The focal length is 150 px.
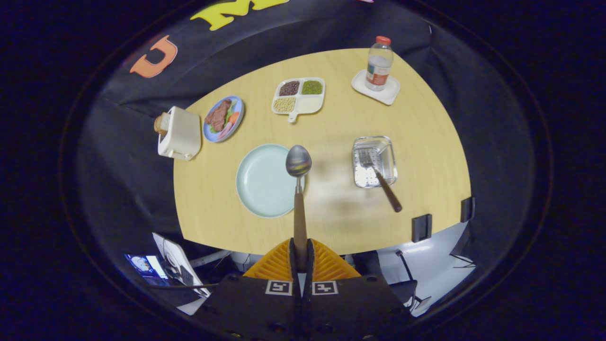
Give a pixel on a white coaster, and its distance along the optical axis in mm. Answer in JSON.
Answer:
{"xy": [387, 93], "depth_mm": 347}

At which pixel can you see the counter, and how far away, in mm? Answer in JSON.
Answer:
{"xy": [331, 123], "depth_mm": 381}

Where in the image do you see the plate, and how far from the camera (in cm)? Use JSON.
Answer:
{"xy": [265, 182], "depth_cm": 39.3}

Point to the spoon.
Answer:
(298, 189)

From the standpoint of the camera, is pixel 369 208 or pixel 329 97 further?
pixel 329 97

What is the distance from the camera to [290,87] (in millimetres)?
412

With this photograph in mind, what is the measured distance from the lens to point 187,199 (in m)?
0.48

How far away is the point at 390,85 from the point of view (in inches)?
13.48

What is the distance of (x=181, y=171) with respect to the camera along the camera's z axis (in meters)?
0.52

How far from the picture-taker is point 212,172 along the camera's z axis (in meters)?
0.46

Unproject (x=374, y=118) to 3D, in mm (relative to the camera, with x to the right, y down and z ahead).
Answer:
(178, -167, 355)

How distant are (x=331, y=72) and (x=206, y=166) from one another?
586 mm

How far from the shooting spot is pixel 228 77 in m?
0.53

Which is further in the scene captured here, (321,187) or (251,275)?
(321,187)

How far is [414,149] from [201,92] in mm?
974

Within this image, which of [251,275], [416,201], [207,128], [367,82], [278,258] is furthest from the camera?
[207,128]

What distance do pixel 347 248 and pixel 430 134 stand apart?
416mm

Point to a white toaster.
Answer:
(179,133)

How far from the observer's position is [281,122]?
1.368 feet

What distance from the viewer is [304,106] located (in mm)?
394

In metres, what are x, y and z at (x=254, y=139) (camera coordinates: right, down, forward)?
(-0.159, -0.114, 0.430)

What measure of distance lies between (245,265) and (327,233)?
147.4 cm
